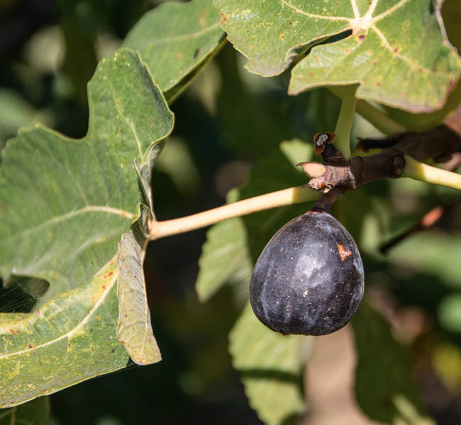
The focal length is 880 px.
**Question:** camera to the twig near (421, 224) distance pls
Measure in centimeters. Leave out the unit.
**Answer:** 43.5

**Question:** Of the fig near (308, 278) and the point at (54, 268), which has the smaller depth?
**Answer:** fig near (308, 278)

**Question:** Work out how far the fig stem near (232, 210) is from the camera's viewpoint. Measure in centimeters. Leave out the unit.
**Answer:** 32.5

